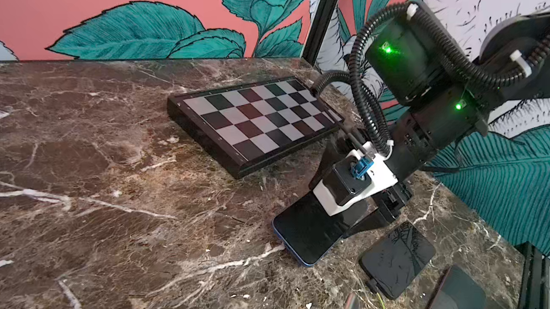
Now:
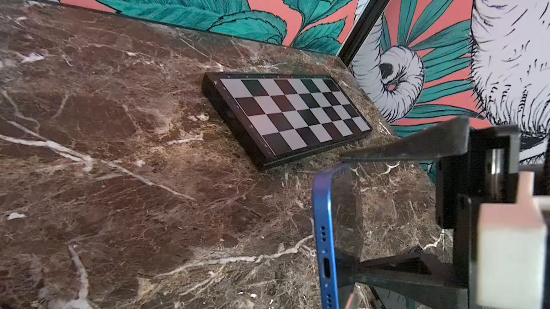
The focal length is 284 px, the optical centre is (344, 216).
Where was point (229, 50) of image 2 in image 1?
[190, 72]
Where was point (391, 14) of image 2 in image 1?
[345, 4]
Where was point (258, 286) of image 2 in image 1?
[249, 286]
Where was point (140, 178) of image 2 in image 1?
[119, 207]
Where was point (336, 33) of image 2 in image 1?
[295, 34]
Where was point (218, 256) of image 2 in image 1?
[206, 265]
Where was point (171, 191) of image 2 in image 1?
[151, 214]
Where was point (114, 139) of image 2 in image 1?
[89, 176]
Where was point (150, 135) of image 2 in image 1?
[123, 166]
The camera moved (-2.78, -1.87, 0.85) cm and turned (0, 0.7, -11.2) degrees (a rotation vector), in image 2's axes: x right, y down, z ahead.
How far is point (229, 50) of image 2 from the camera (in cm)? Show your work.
Match in image 1: (190, 72)
Lens distortion: small, but non-square pixels can throw off triangulation
Depth ≈ 48.1 cm
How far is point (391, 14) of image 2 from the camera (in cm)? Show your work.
Match in image 1: (345, 4)
Lens distortion: small, but non-square pixels can throw off triangulation
Depth ≈ 71.0 cm
